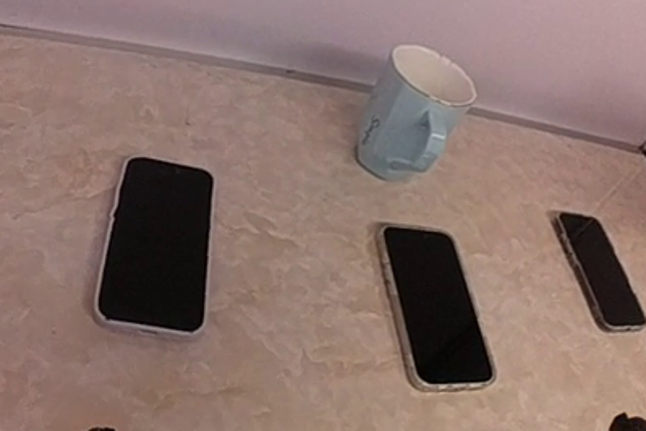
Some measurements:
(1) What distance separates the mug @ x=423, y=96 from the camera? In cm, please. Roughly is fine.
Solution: The mug @ x=423, y=96 sits about 46 centimetres away.
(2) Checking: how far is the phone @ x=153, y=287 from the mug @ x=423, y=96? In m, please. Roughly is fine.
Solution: It's about 0.26 metres.
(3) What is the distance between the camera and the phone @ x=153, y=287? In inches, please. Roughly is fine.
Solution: About 14 inches from the camera.
